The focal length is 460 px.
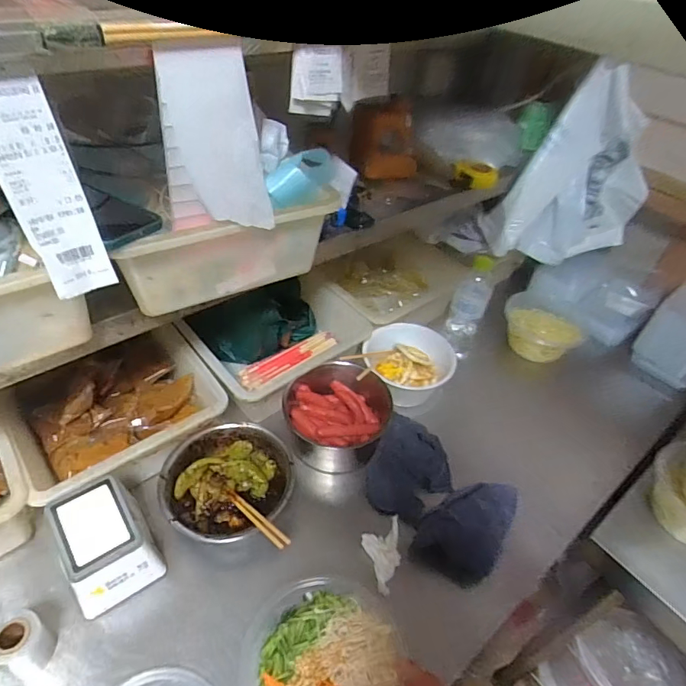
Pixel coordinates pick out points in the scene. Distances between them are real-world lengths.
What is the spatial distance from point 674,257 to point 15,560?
1238mm

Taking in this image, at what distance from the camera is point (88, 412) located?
0.72 metres

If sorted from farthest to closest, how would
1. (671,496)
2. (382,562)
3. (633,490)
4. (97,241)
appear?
(633,490) > (671,496) > (382,562) > (97,241)

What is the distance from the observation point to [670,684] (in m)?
0.89

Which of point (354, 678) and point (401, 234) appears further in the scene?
point (401, 234)

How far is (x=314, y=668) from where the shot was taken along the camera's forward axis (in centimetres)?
47.1

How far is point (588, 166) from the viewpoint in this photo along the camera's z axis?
90.7 centimetres

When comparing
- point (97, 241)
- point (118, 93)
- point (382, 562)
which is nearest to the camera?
point (97, 241)

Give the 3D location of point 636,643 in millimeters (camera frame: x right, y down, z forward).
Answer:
(592, 606, 923)

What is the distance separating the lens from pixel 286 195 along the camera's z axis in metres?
0.51

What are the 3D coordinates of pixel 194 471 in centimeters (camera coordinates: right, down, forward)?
(-22.0, 19.0, 67.7)

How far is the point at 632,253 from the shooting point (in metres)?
1.00

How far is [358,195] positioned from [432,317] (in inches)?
12.99

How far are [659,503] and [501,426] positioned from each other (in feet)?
1.09

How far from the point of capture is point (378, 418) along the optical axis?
0.77 meters

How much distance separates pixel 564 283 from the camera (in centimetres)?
104.2

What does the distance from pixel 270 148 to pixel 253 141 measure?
0.08 metres

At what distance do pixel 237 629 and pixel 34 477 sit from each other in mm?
327

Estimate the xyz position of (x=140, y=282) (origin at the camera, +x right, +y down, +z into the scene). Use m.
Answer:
(-0.218, -0.065, 0.492)

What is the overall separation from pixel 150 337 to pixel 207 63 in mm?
496

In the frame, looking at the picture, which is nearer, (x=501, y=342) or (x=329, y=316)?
(x=329, y=316)

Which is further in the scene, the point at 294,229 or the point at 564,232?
the point at 564,232

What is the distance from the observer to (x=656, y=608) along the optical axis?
650 millimetres
